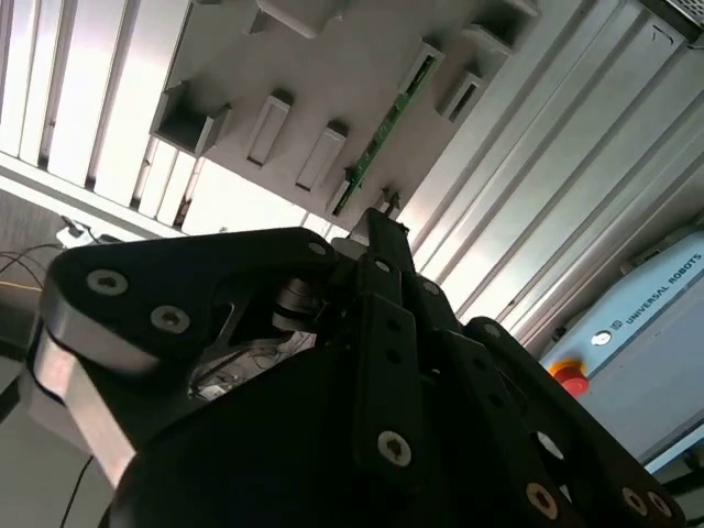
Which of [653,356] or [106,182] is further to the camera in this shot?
[653,356]

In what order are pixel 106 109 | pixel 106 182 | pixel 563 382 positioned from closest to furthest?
1. pixel 106 109
2. pixel 106 182
3. pixel 563 382

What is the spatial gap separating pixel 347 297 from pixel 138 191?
33.4 cm

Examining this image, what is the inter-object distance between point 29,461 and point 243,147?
1.678 metres

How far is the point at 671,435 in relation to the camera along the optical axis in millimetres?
478

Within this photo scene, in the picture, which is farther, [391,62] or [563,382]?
[563,382]

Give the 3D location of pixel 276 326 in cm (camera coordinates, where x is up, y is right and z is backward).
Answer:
(-1.7, -1.9, -11.3)

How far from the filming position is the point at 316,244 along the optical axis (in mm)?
119

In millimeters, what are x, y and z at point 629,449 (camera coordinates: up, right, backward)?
(-216, 319, -492)

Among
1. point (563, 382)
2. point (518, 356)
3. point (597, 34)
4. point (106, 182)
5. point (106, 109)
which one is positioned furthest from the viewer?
point (563, 382)

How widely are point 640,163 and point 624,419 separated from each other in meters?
0.283

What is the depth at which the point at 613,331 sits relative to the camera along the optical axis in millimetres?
392

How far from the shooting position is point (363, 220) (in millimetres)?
170

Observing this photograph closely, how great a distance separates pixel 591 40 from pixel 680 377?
0.343 m

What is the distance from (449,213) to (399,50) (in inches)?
5.53

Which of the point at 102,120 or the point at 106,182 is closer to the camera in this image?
the point at 102,120

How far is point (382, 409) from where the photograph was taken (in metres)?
0.072

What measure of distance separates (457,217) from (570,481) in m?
0.305

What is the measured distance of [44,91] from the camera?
336 mm

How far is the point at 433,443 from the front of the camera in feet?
0.264

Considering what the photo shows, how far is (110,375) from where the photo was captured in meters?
0.071

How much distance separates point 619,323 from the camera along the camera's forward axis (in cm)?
38.8

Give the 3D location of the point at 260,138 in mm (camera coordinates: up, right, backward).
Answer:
(94, -69, -334)
